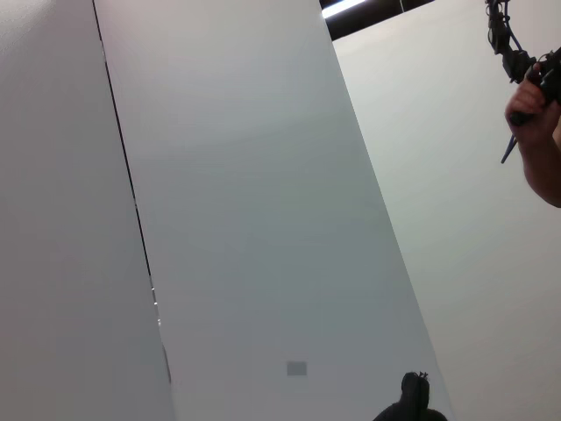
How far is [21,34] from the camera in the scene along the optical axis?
0.80 metres

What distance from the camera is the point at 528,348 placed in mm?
1922

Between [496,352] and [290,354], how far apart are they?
1.40 metres

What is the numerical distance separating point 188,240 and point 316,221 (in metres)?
0.22

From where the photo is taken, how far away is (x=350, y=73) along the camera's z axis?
2.39 meters

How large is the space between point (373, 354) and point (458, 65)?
5.887 feet

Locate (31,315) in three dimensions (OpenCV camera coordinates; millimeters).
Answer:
(-281, 118, 622)

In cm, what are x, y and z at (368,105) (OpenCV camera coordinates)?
(40.6, -46.6, 232.1)

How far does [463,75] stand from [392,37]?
14.23 inches

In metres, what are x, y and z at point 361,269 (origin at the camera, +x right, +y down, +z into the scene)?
(0.133, 0.087, 0.818)

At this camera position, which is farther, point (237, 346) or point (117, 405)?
point (237, 346)

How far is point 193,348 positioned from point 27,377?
0.31 meters

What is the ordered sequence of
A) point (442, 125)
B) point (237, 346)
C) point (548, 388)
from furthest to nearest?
1. point (442, 125)
2. point (548, 388)
3. point (237, 346)

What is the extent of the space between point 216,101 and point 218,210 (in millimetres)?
199

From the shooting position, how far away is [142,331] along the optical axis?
83.9 cm

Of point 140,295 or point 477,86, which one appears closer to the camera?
point 140,295

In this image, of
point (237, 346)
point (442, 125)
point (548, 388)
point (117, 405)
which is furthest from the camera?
point (442, 125)

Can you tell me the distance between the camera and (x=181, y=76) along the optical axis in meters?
0.98

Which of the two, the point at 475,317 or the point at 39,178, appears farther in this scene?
the point at 475,317

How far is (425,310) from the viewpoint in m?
2.05

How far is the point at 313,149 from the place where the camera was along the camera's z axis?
0.88 meters

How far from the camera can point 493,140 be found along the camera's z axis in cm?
213.3

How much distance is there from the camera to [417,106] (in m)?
2.26
